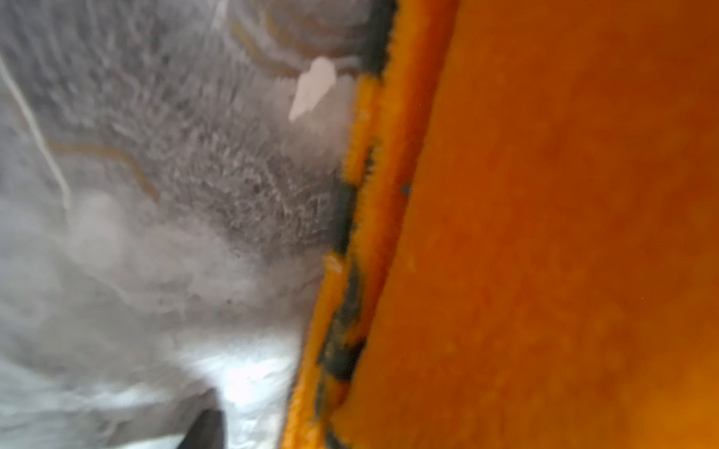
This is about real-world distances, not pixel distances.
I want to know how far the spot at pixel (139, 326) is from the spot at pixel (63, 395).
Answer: 23 millimeters
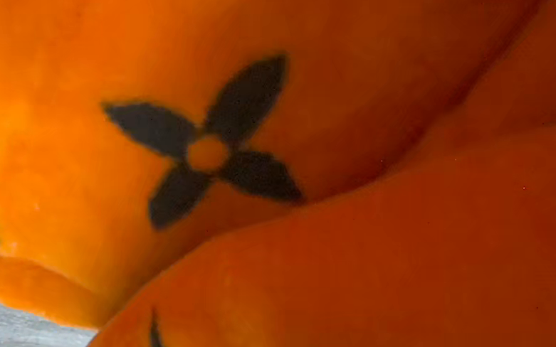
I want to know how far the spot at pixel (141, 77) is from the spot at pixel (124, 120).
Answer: 12 millimeters
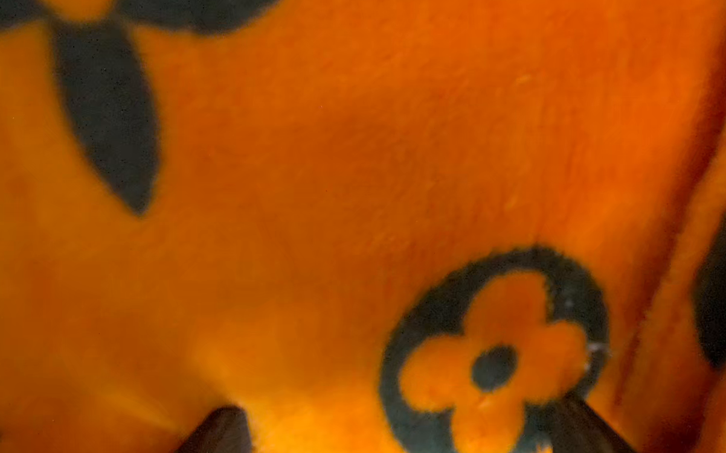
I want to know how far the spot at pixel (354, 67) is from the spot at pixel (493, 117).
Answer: 24 millimeters
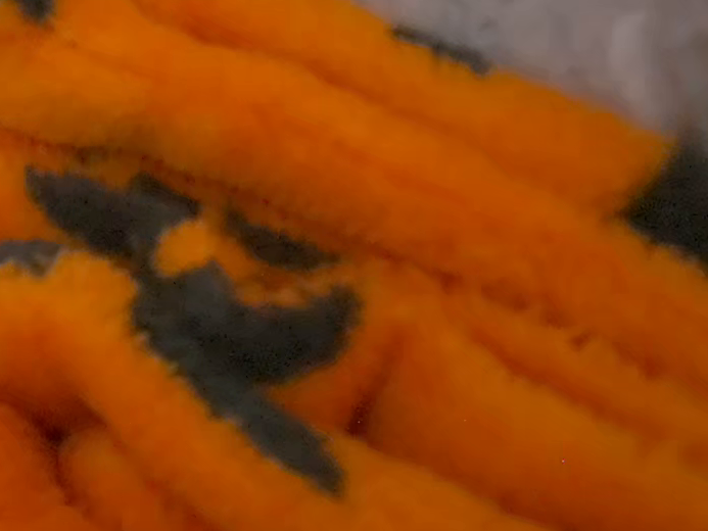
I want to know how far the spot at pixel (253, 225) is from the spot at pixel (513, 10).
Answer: 28 millimeters
